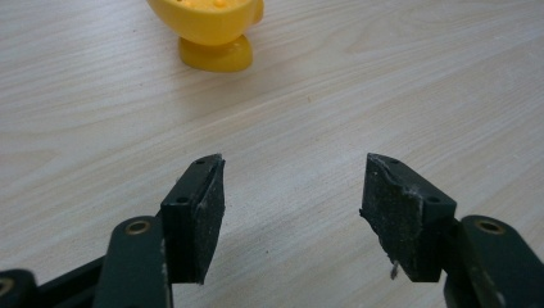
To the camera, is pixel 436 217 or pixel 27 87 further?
pixel 27 87

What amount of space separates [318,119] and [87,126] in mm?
134

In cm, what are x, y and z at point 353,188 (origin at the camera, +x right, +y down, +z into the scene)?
(4.4, 1.9, 14.9)

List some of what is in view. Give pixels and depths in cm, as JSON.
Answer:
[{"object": "yellow dish", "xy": [208, 26], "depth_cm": 14.1}]

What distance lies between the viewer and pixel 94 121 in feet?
0.513

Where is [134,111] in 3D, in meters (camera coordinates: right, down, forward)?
(-0.080, -0.025, 0.163)

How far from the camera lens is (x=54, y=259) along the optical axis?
0.115m

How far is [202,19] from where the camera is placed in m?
0.137

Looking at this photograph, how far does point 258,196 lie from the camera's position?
5.52 inches

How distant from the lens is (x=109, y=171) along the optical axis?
14.0 centimetres

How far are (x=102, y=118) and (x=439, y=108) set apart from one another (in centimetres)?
21.6

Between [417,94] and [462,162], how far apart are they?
58mm

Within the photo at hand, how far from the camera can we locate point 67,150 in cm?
14.4

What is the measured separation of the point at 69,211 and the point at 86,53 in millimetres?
118

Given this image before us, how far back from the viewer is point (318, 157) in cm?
15.8

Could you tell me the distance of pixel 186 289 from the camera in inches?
4.50

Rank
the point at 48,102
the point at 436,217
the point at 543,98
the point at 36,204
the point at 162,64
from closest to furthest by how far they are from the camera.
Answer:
the point at 436,217 < the point at 36,204 < the point at 48,102 < the point at 162,64 < the point at 543,98

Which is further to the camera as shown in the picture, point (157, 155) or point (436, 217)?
point (157, 155)
